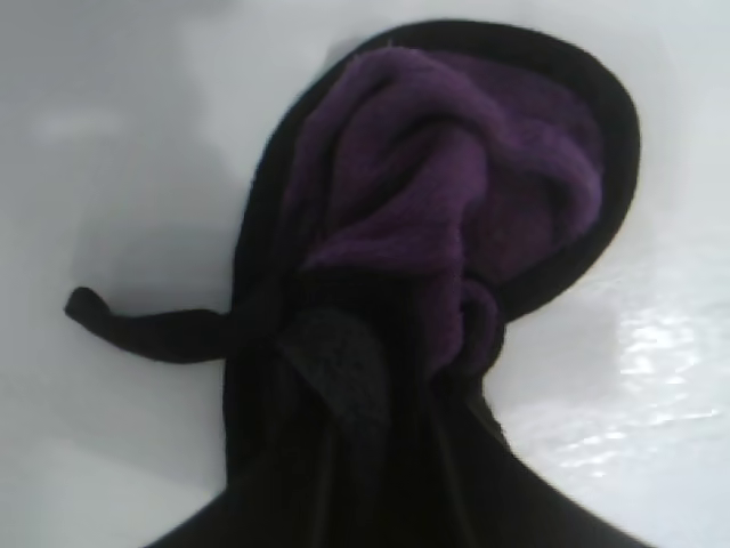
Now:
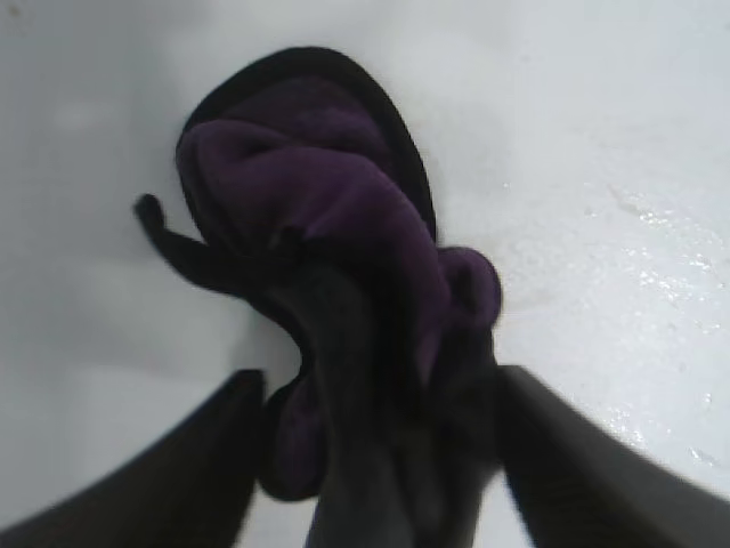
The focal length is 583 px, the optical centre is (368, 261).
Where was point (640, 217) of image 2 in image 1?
out of view
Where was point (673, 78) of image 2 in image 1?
out of view
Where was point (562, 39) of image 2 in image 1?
out of view
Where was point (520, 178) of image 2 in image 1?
out of view
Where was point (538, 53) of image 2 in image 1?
out of view
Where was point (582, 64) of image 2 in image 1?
out of view
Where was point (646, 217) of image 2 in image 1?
out of view
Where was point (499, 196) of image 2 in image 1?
out of view
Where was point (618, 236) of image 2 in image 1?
out of view
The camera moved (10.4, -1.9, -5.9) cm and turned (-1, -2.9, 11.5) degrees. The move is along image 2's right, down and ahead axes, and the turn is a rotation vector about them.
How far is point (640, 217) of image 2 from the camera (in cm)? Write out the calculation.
Same point in image 1: out of view, so can't triangulate
Depth ≈ 17.4 cm
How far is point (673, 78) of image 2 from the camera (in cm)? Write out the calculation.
Same point in image 1: out of view, so can't triangulate
Depth ≈ 16.7 cm
